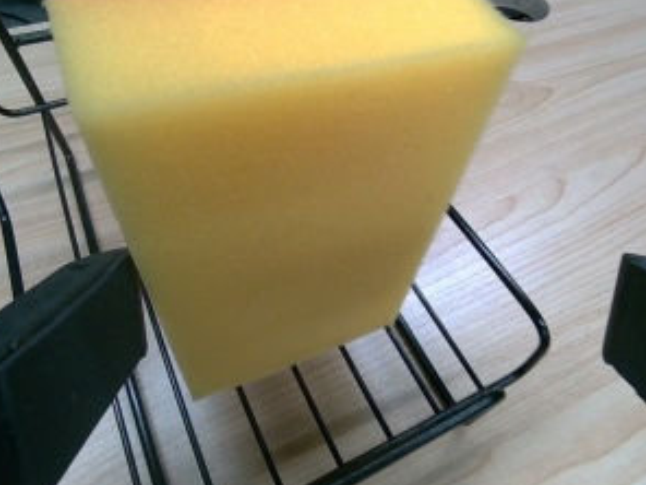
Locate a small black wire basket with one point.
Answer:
[509,291]

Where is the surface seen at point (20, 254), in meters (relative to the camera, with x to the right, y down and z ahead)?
(-0.132, 0.005, 0.207)

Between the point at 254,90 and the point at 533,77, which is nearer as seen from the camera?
the point at 254,90

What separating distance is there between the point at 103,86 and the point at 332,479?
0.110 meters

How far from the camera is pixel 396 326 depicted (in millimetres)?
200

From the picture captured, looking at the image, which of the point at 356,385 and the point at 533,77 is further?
the point at 533,77

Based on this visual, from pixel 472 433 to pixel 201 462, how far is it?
0.327 feet

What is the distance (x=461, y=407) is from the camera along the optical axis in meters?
0.138

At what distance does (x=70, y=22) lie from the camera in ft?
0.228

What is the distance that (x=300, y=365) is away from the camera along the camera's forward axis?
0.617 feet

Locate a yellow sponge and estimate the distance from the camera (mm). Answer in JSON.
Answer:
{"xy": [278, 162], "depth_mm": 77}

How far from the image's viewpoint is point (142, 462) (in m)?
0.166

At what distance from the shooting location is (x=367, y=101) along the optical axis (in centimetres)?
7.3

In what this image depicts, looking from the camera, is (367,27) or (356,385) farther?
(356,385)

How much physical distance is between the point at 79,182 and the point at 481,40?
0.690 feet

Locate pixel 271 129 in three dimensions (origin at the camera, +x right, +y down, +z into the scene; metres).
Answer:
(-0.008, -0.017, 0.071)

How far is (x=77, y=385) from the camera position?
0.070m

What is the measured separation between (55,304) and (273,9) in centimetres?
5.5

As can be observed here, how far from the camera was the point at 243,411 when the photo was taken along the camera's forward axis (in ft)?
0.582
